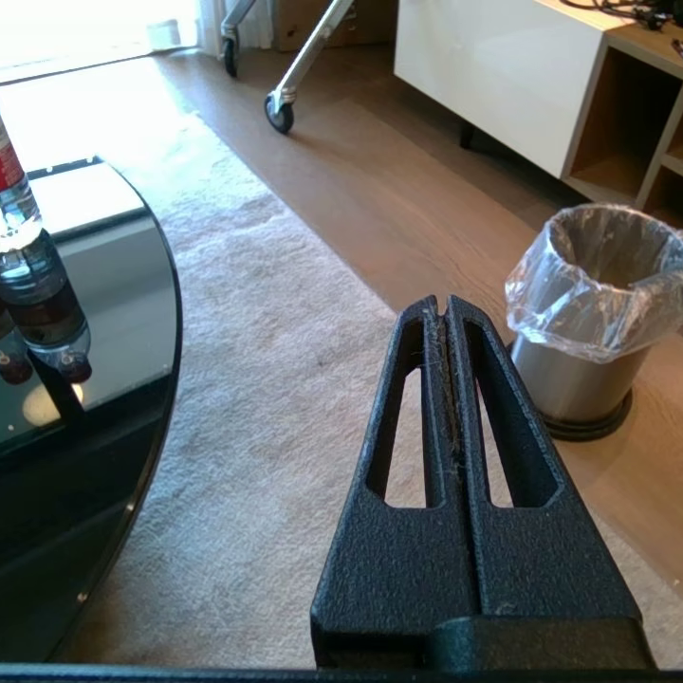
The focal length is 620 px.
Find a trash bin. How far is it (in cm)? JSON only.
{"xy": [583, 321], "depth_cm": 75.9}
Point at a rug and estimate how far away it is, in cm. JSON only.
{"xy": [204, 594], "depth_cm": 79.1}
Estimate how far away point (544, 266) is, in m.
0.807
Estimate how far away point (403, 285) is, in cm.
121.9
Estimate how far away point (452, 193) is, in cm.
144.8
